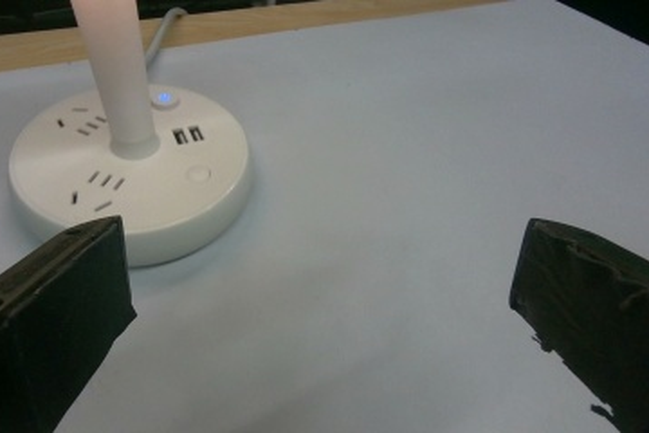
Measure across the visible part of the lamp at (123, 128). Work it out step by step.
True size ≈ 11.2 cm
Edges: (53, 106), (251, 168)
Size in the image = √((251 - 53)² + (168 - 106)²) = 207 px
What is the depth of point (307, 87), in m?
0.304
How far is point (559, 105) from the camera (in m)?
0.341
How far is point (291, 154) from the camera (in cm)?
24.9
